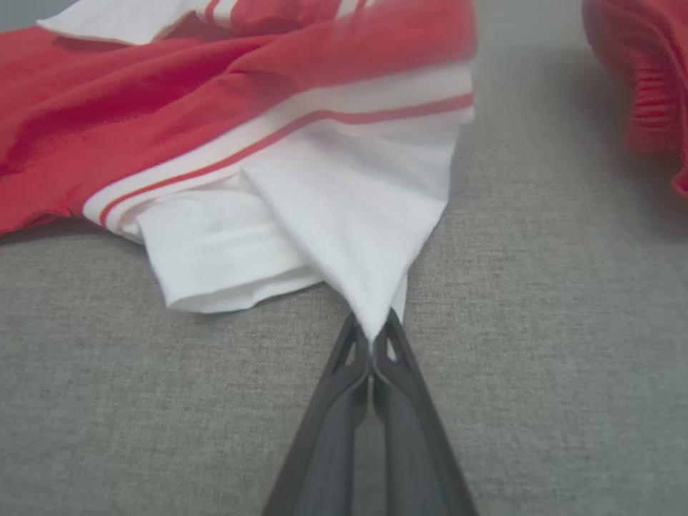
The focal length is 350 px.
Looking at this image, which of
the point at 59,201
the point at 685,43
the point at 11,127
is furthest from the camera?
the point at 11,127

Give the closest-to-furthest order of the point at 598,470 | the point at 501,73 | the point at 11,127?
the point at 598,470 < the point at 11,127 < the point at 501,73

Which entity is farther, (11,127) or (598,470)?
(11,127)

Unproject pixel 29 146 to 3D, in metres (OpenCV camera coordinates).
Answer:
(-0.132, -0.047, 0.156)

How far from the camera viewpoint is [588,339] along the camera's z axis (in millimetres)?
102

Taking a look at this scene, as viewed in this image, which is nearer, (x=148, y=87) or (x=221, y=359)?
(x=221, y=359)

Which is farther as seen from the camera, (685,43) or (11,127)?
(11,127)

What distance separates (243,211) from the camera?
119 mm

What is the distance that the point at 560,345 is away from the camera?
0.10 m

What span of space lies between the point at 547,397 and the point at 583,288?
0.131 feet

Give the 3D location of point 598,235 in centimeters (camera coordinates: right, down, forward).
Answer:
(9.1, -0.8, 12.2)

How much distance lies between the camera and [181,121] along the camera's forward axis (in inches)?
5.68

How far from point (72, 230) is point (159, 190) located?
47 mm

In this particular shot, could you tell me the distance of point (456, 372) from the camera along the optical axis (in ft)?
0.33

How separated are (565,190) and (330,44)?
100mm

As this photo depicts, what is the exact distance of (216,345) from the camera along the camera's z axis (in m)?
0.11

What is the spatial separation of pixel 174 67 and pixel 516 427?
19.5 centimetres

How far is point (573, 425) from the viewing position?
0.295ft

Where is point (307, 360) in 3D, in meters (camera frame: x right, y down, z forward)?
(-0.011, 0.031, 0.106)

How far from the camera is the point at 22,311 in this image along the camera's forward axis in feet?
0.41

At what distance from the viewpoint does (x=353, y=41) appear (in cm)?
10.6

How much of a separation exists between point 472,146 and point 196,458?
0.498 ft

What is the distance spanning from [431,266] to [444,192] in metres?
0.03
